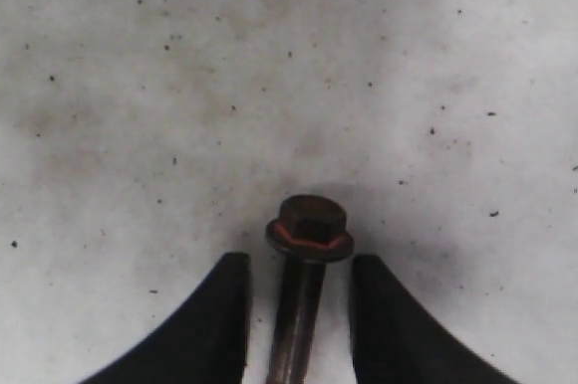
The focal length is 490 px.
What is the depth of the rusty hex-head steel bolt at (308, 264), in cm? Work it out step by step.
Physical size ~ 4.5 cm
Endpoints: (306, 372), (310, 195)
Size in pixels = sqrt((310 - 306)**2 + (372 - 195)**2) = 177 px
Depth = focal length * physical size / size in pixels = 490 * 4.5 / 177 = 12.5 cm
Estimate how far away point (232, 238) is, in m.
0.129
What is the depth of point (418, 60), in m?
0.116
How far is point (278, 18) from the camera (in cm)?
11.7
